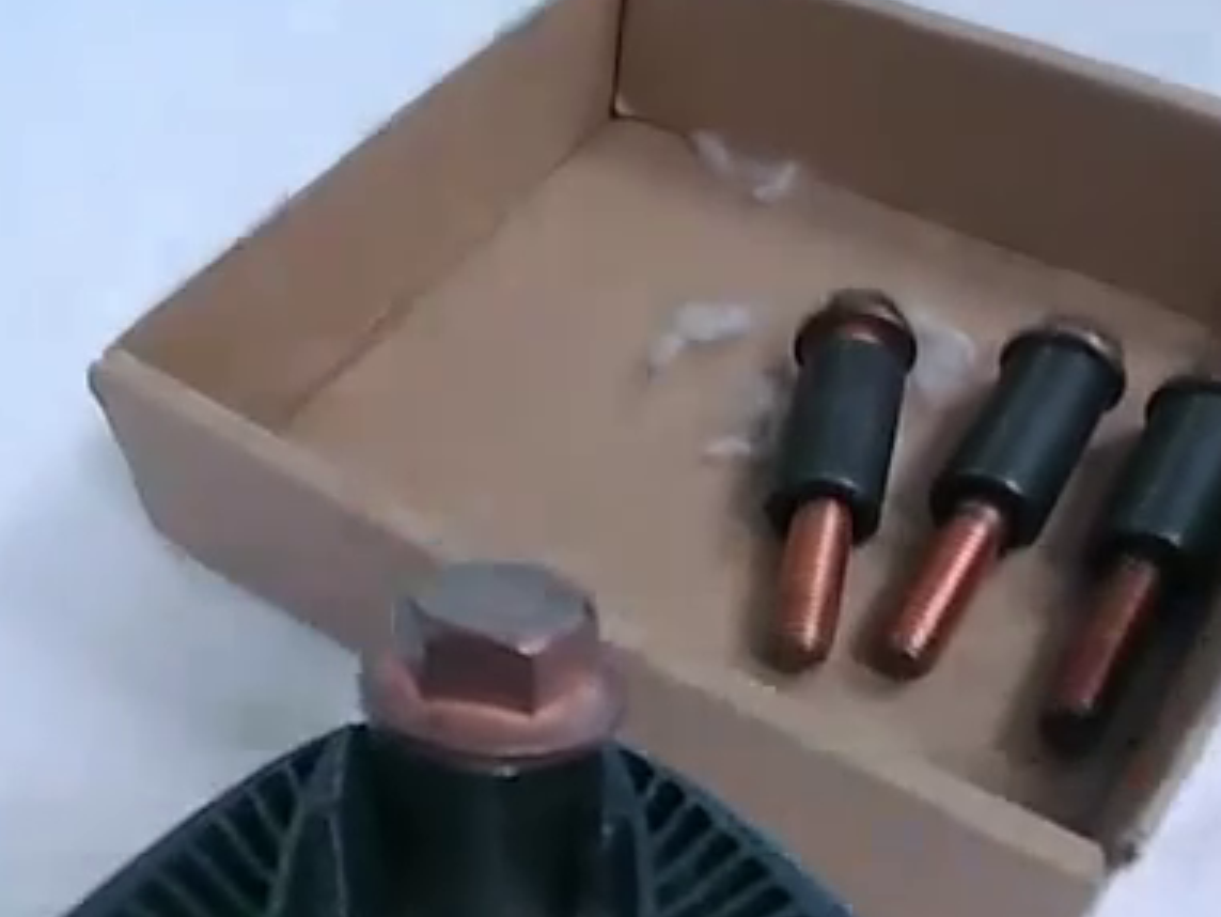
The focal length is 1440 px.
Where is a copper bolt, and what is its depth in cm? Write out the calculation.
Pixel: (959, 559)
Edges: (898, 676), (987, 505)
Size in the image = √((987 − 898)² + (676 − 505)²) = 193 px
Actual size ≈ 3.1 cm
Distance from the camera = focal length × actual size / size in the image = 1440 × 3.1 / 193 = 23.1 cm
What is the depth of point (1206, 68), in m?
0.34
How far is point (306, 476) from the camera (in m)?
0.20
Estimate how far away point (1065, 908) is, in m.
0.16
